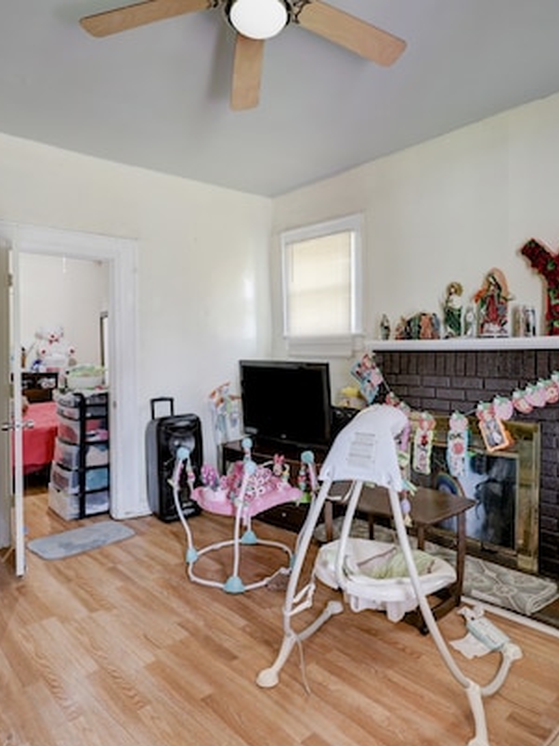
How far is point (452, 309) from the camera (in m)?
3.361
